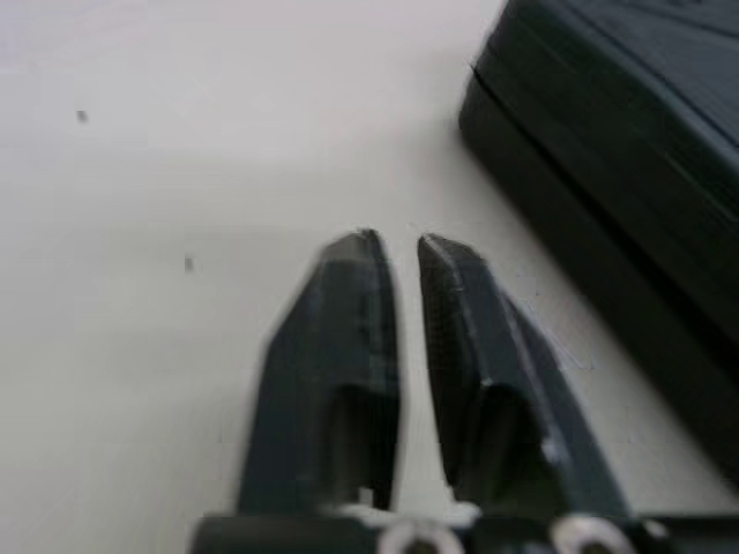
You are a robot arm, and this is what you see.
Q1. Need depth of point (588, 207) from the camera. [centimeters]
A1. Point (588, 207) sits about 16.3cm away.

Q2. Determine whether point (680, 462) is located at a distance greater than 7cm from the camera. Write 1 for yes and 0 for no.
A2. 1

Q3. What's nearer the camera in this picture, point (507, 89) or point (422, 266)?
A3. The closer one is point (422, 266).

Q4. What's the distance to point (554, 364) from the camera position, in centimeters?
A4. 6.2cm from the camera.

Q5. Report the depth value at point (513, 260). [centimeters]
A5. It's about 17.3cm away.

Q6. Depth reading at point (564, 260), in centimeters?
A6. It's roughly 17.4cm from the lens.

Q7. I need the actual distance from point (680, 462) to point (588, 207), not the on-screen one. [centimeters]
A7. I'd say 8.7cm.

